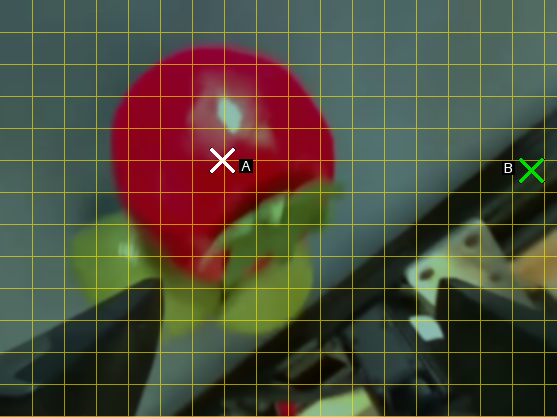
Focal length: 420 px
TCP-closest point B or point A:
point A
